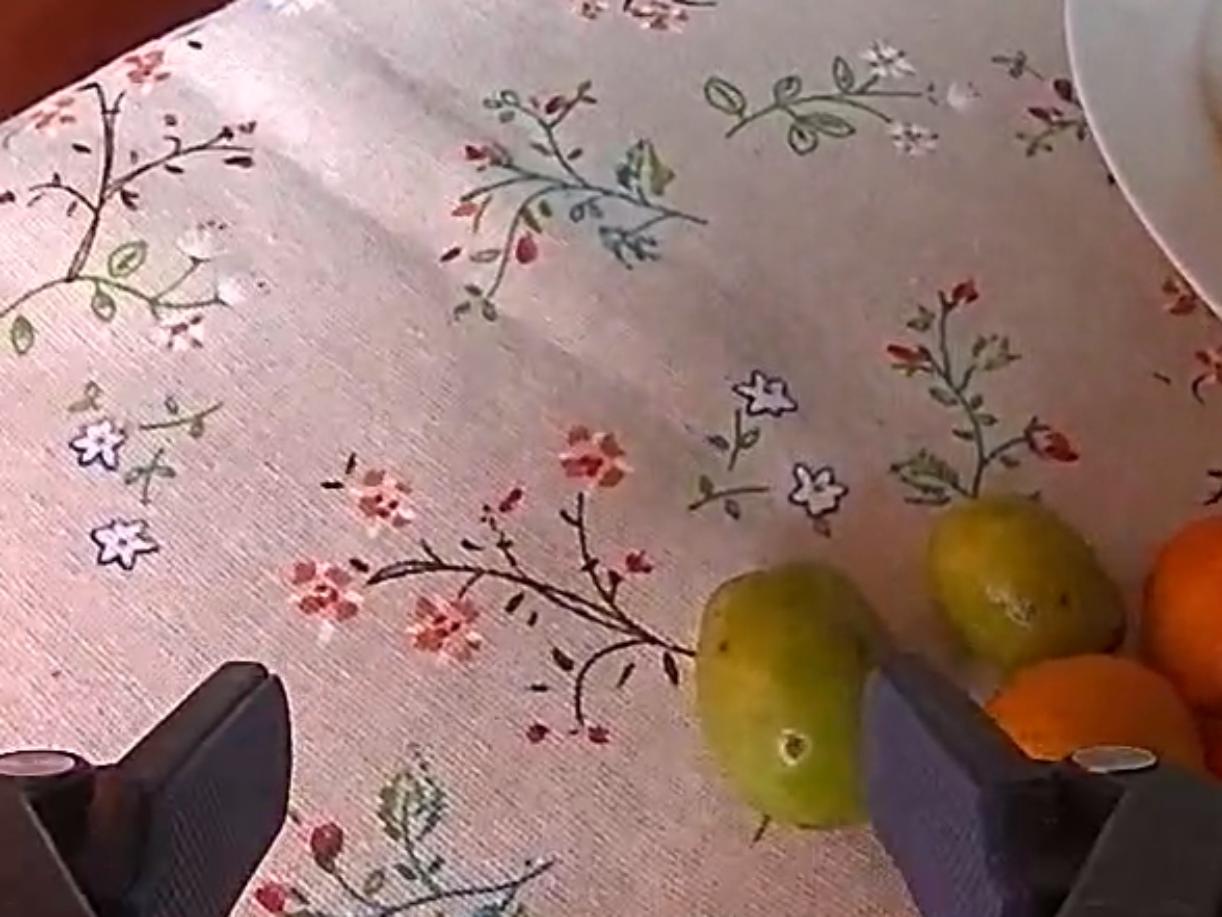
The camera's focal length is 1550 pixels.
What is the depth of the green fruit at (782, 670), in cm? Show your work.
Real size: about 3.4 cm
Endpoints: (769, 821), (792, 565)
Size in pixels = sqrt((792 - 769)^2 + (821 - 565)^2) = 257 px
Depth = focal length * real size / size in pixels = 1550 * 3.4 / 257 = 20.5 cm
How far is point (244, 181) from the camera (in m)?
0.266
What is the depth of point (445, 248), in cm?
26.0
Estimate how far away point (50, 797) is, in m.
0.096
